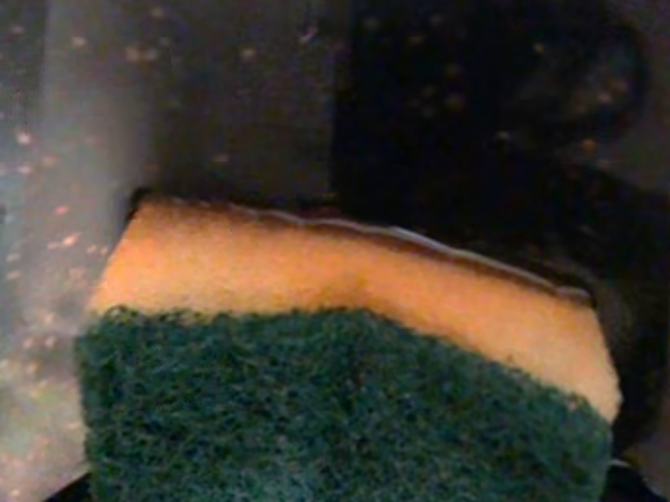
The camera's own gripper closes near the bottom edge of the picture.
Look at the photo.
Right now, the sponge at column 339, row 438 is 3 centimeters from the gripper tips.
